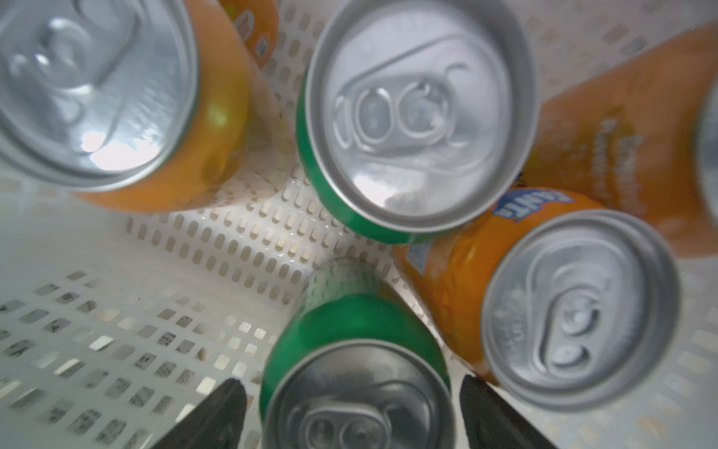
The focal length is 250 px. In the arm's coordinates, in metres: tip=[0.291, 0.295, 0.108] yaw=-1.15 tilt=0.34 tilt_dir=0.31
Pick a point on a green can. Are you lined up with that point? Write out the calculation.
Green can: pixel (355, 367)
Spot straight below the gripper: (356, 378)
Offset right in the picture ≈ -0.001 m
Offset up in the picture ≈ 0.019 m
Picture right, in the arm's axes = (cos(yaw), sin(yaw)) = (cos(-1.15), sin(-1.15)) = (0.408, -0.913)
Picture up, in the arm's axes = (-sin(yaw), cos(yaw)) = (0.913, 0.408)
Move = offset right * picture right + offset up * picture up = -0.001 * (0.408, -0.913) + 0.019 * (0.913, 0.408) = (0.017, 0.009) m
New position = tip + move = (0.291, 0.295) + (0.017, 0.009) = (0.308, 0.304) m
Length of the move = sqrt(0.017^2 + 0.009^2) = 0.019 m
Lined up (within 0.02 m)? 0.019 < 0.02, so yes
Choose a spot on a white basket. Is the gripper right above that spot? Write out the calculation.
White basket: pixel (150, 306)
Spot straight below the gripper: (356, 378)
Offset right in the picture ≈ -0.120 m
Offset up in the picture ≈ 0.004 m
Picture right, in the arm's axes = (cos(yaw), sin(yaw)) = (cos(-1.15), sin(-1.15)) = (0.408, -0.913)
Picture up, in the arm's axes = (-sin(yaw), cos(yaw)) = (0.913, 0.408)
Move = offset right * picture right + offset up * picture up = -0.120 * (0.408, -0.913) + 0.004 * (0.913, 0.408) = (-0.045, 0.111) m
New position = tip + move = (0.291, 0.295) + (-0.045, 0.111) = (0.246, 0.406) m
Length of the move = sqrt((-0.045)^2 + 0.111^2) = 0.120 m
Lined up (within 0.02 m)? 0.120 >= 0.02, so no
